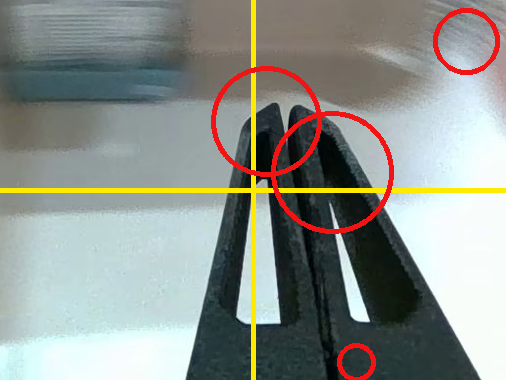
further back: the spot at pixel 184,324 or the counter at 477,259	counter at 477,259
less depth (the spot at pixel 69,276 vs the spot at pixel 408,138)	spot at pixel 69,276
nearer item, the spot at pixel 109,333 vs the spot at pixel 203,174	spot at pixel 109,333
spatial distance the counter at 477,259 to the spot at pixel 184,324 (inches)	7.9
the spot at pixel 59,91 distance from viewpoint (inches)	16.0
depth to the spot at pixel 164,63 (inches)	16.1
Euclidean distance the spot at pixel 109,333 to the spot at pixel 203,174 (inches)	4.7
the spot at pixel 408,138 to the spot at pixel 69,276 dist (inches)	10.1
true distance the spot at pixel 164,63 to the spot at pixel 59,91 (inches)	2.8
